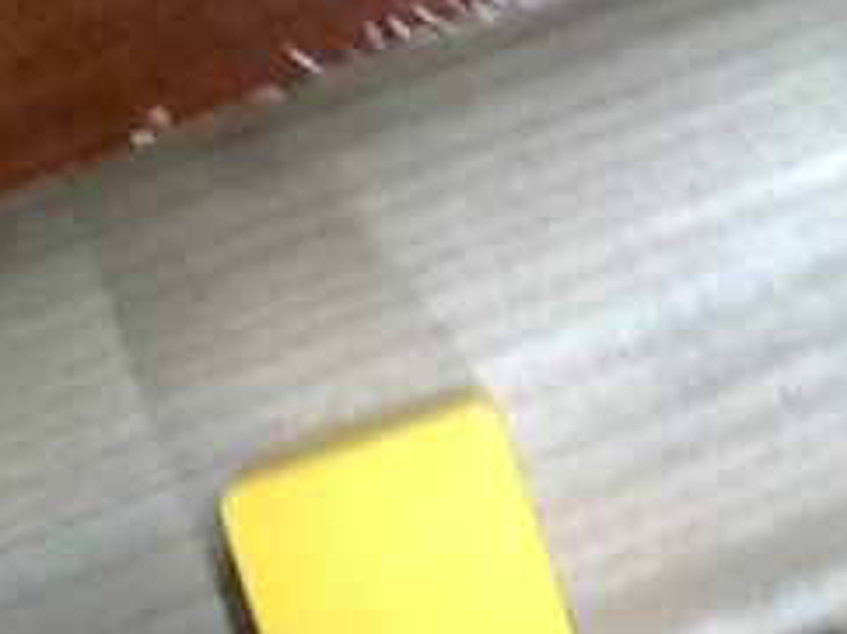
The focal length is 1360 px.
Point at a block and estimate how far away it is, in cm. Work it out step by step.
Position in the image: (390, 548)
Opposite edges: (258, 624), (535, 526)
Size in pixels = sqrt((535 - 258)**2 + (624 - 526)**2) = 294 px
Actual size ~ 4.9 cm
Depth = focal length * actual size / size in pixels = 1360 * 4.9 / 294 = 22.7 cm
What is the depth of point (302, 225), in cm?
27.0
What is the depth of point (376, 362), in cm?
27.2
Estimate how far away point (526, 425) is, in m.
0.274
